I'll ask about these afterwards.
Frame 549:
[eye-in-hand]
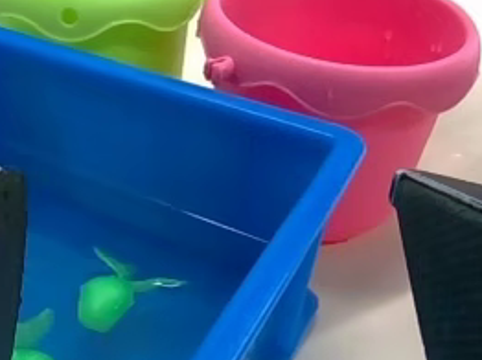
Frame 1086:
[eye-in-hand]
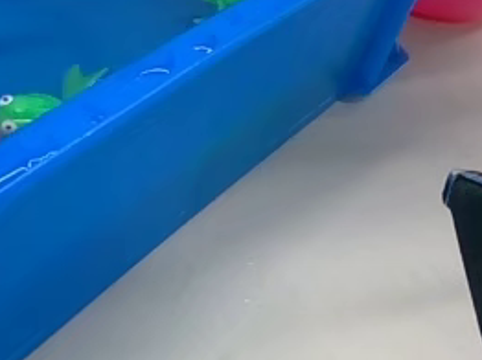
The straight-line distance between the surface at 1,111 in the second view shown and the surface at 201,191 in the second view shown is 67 mm.
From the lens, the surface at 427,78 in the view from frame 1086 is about 329 mm away.
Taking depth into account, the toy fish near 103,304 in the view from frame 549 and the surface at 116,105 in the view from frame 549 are 74 mm apart.
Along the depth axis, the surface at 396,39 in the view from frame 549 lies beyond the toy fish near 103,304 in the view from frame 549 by 102 mm.
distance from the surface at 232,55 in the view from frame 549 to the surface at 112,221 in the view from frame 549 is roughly 80 mm
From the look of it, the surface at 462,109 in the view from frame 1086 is 318 mm from the camera.
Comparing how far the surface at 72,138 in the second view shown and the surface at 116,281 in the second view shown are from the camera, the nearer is the surface at 72,138 in the second view shown.
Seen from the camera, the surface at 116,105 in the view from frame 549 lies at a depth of 270 mm.
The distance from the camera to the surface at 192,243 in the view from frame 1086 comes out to 230 mm.
